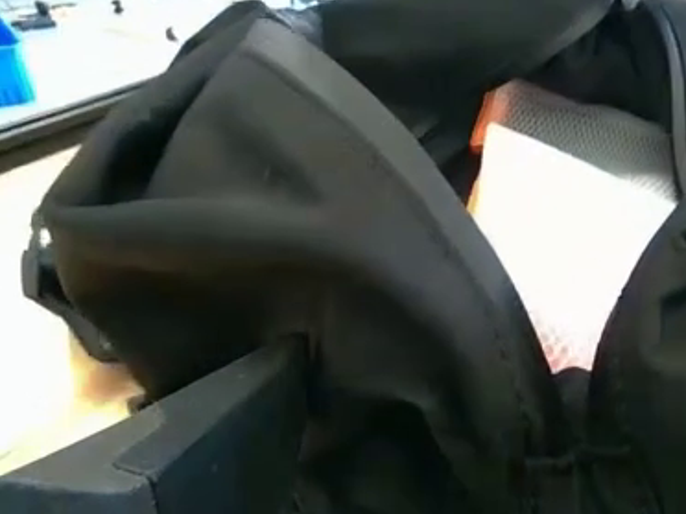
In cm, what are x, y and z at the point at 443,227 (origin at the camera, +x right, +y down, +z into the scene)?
(1.7, -0.5, 9.8)

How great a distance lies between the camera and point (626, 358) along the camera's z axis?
86 mm

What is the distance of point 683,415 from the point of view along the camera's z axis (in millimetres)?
81

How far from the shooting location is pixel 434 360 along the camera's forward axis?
0.326 ft

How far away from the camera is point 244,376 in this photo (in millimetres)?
90

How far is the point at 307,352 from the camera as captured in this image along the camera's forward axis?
4.27 inches

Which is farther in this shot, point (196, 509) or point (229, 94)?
point (229, 94)

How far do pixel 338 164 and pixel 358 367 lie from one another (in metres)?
0.036

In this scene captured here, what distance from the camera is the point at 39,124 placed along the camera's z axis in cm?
43.4

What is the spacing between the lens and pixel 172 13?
3171 millimetres

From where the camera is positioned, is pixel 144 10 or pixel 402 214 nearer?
pixel 402 214

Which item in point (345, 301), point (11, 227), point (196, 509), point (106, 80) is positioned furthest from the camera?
point (106, 80)

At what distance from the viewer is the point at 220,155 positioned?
115 mm

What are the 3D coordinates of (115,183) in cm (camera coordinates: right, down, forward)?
(-4.8, -1.6, 13.6)

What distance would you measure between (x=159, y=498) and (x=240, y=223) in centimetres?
5.2

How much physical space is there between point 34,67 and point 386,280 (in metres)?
2.782

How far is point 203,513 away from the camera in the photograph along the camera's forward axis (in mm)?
76

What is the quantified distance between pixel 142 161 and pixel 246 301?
41mm

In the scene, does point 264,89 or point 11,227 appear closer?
point 264,89

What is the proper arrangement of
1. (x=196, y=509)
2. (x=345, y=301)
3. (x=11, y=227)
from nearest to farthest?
(x=196, y=509) < (x=345, y=301) < (x=11, y=227)

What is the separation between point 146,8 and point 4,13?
24.65 inches

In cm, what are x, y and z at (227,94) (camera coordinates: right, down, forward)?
(-2.0, -2.9, 11.3)

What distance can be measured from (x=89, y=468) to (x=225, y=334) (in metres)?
0.060
